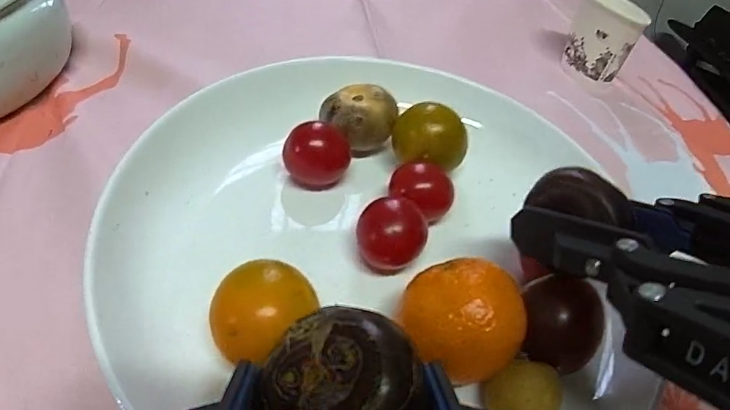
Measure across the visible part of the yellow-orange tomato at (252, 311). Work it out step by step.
True span ≈ 3.8 cm
Endpoints: (216, 348), (295, 268)
Span in the image = √((295 − 216)² + (348 − 268)²) = 112 px
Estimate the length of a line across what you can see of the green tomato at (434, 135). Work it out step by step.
True span ≈ 3.8 cm
Endpoints: (393, 128), (467, 142)
Span in the image = √((467 − 393)² + (142 − 128)²) = 75 px
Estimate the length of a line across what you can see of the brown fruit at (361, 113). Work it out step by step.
True span ≈ 3.8 cm
Endpoints: (337, 90), (389, 140)
Span in the image = √((389 − 337)² + (140 − 90)²) = 72 px
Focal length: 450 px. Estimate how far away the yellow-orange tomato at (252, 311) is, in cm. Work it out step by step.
Distance from the camera = focal length × true span ÷ span in the image = 450 × 3.8 ÷ 112 = 15.3 cm
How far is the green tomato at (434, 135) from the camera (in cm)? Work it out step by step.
Distance from the camera = focal length × true span ÷ span in the image = 450 × 3.8 ÷ 75 = 22.8 cm
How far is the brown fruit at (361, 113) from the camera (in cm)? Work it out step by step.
Distance from the camera = focal length × true span ÷ span in the image = 450 × 3.8 ÷ 72 = 23.8 cm
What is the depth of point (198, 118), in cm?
21.2
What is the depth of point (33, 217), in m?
0.193
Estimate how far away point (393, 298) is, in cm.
18.8
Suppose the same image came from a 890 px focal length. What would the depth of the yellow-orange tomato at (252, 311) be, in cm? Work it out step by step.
Distance from the camera = focal length × true span ÷ span in the image = 890 × 3.8 ÷ 112 = 30.2 cm
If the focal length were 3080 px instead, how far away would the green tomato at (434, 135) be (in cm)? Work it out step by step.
Distance from the camera = focal length × true span ÷ span in the image = 3080 × 3.8 ÷ 75 = 156.1 cm
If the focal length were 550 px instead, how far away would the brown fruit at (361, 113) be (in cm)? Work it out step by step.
Distance from the camera = focal length × true span ÷ span in the image = 550 × 3.8 ÷ 72 = 29.0 cm
